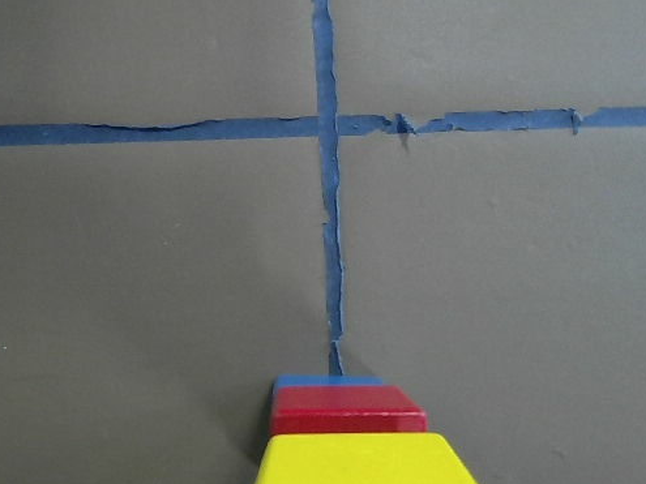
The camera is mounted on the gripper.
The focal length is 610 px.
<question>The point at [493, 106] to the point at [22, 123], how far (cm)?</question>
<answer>23.0 centimetres</answer>
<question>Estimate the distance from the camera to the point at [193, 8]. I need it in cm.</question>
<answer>30.1 centimetres</answer>
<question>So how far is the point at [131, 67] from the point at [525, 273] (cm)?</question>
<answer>21.8 centimetres</answer>
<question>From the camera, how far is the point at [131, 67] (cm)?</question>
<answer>29.7 centimetres</answer>
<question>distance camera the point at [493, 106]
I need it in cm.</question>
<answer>30.7 centimetres</answer>
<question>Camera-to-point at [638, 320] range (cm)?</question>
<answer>30.3 centimetres</answer>
